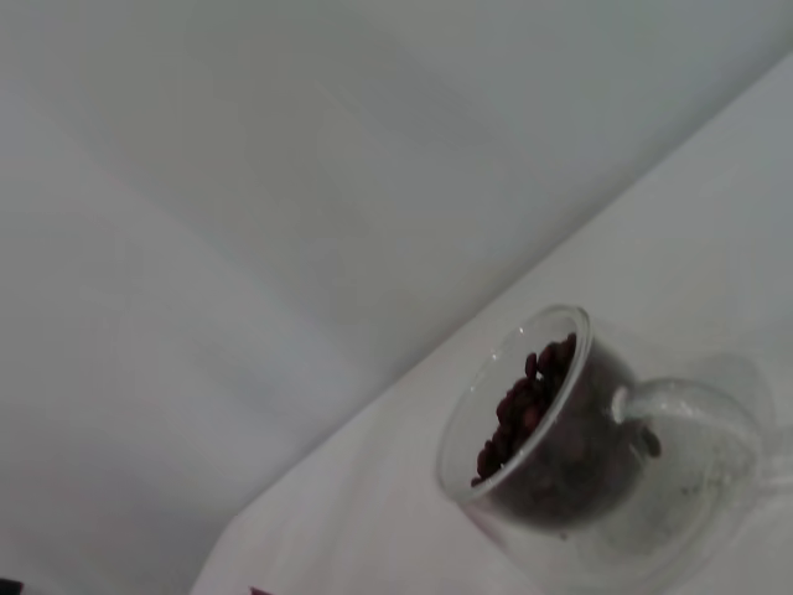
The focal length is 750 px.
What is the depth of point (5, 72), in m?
0.596
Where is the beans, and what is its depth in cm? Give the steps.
Position in the image: (527, 404)
Edges: (476, 485), (564, 338)
Size in pixels = √((564 − 476)² + (485 − 338)²) = 171 px
Real size ≈ 6.5 cm
Depth = focal length × real size ÷ size in pixels = 750 × 6.5 ÷ 171 = 28.5 cm
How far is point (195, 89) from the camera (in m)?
0.568
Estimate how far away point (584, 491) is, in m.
0.257
